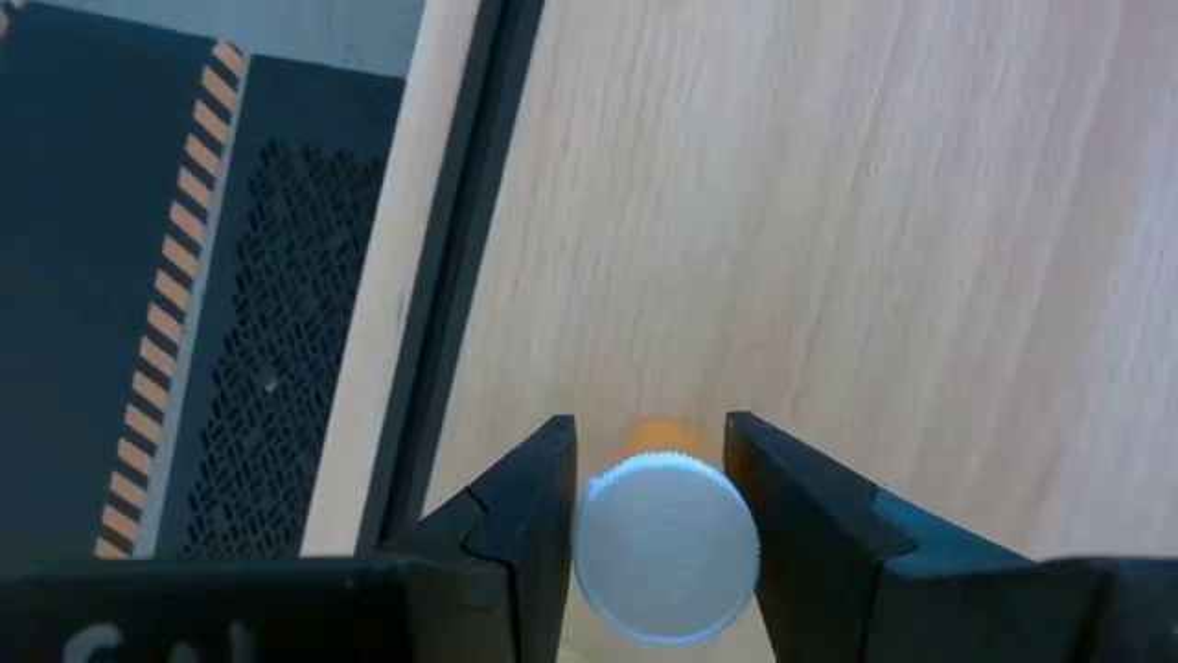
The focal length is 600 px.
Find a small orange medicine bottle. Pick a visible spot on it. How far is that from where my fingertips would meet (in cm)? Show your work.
Where the fingertips would meet: pixel (650, 441), depth ~ 11.0 cm
Small orange medicine bottle: pixel (667, 546), depth ~ 7.7 cm
Forward = object depth - fingertip depth = 7.7 - 11.0 = -3.3 cm
Right of the fingertips ~ -0.1 cm
Down from the fingertips ~ 0.8 cm
Straight-line distance = sqrt(forward**2 + right**2 + down**2) = sqrt((-3.3)**2 + (-0.1)**2 + 0.8**2) = 3.4 cm
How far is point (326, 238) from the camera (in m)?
0.490
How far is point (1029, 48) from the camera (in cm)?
13.4
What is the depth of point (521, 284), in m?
0.143
